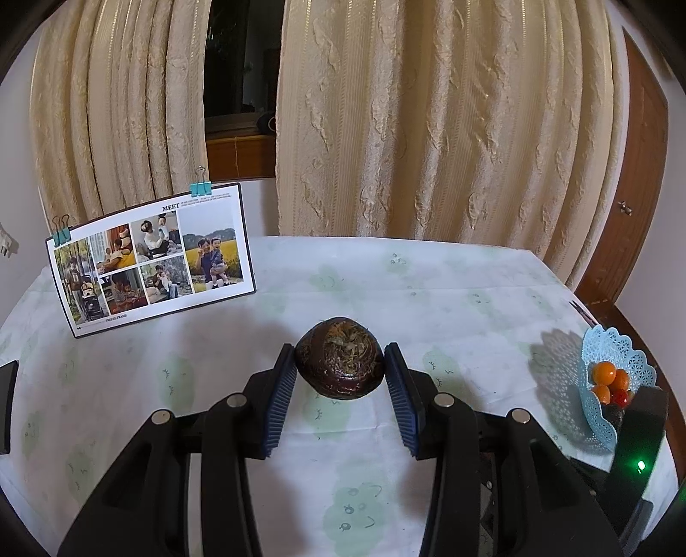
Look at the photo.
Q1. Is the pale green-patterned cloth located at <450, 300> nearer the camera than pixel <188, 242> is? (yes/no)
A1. No

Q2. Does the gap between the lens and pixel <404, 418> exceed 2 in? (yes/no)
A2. Yes

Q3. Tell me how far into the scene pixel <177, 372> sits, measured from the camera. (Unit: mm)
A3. 221 mm

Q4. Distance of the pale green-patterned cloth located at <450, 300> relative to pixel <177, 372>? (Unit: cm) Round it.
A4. 35 cm

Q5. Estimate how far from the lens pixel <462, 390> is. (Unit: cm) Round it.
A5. 23 cm

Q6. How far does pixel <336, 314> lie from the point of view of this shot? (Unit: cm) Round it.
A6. 31 cm

